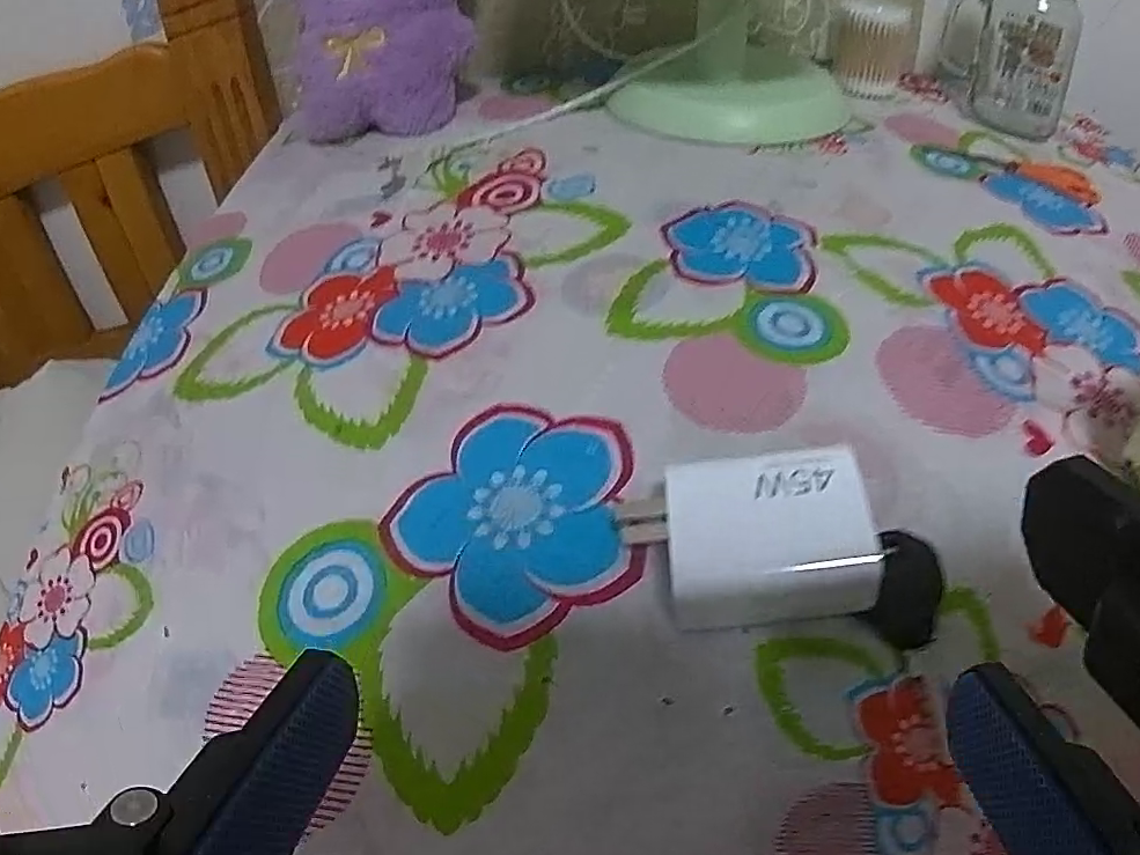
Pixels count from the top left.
From the camera's view, which of right or left makes the statement 'the purple plush at column 385, row 35 lies to the ___ of the white charger at column 765, row 536' untrue?
right

With x increasing to the right across the image, is the x-coordinate of the purple plush at column 385, row 35 greater than that of the white charger at column 765, row 536?
no

After a quarter turn clockwise of the image, which of the purple plush at column 385, row 35 or the white charger at column 765, row 536 lies closer to the left edge?
the white charger

Pushing a blind up over this picture from the bottom, which disappears first: the purple plush at column 385, row 35 or the white charger at column 765, row 536?
the white charger

A time-of-flight sensor at the camera times light round trips. Which gives the shorter round trip: the white charger at column 765, row 536 or the purple plush at column 385, row 35?
the white charger

If a depth image from this camera shows near things brighter, would the purple plush at column 385, row 35 appear brighter than the white charger at column 765, row 536?
no

